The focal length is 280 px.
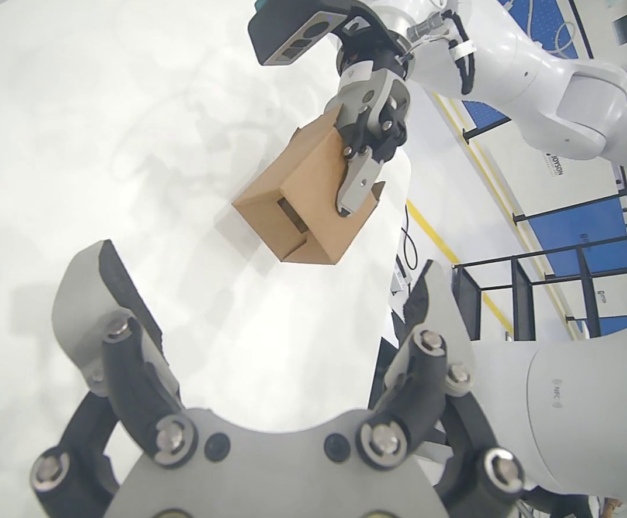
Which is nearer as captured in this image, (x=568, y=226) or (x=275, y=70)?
(x=275, y=70)

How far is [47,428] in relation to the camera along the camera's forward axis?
16.6cm

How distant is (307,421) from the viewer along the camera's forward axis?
334mm

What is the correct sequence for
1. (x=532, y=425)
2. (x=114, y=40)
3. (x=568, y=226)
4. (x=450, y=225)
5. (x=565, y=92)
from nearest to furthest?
(x=114, y=40) → (x=565, y=92) → (x=532, y=425) → (x=450, y=225) → (x=568, y=226)

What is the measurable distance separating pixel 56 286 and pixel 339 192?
0.228 m

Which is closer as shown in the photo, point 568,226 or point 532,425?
point 532,425

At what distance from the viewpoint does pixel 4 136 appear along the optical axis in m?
0.169

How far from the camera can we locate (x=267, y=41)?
181mm

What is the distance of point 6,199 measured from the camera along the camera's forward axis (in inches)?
6.58

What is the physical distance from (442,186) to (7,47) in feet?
8.571

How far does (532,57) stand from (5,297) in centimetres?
52.4

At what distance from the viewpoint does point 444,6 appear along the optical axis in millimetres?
255

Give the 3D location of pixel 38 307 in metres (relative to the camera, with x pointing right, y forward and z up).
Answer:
(-0.197, 0.174, -0.036)

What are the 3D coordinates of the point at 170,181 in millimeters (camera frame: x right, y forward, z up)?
(-143, 263, 78)

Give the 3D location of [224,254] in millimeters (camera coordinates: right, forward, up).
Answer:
(-96, 293, 5)

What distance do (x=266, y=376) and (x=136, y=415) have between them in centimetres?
26.1

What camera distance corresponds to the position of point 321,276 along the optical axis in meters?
0.399

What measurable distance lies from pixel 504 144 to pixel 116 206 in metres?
3.689

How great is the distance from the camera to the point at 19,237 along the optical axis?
171 mm

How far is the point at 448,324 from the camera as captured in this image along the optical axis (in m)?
0.098

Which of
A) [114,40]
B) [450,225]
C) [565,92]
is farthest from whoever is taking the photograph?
[450,225]

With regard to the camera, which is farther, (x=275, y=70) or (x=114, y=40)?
(x=275, y=70)

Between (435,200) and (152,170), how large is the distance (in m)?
2.301
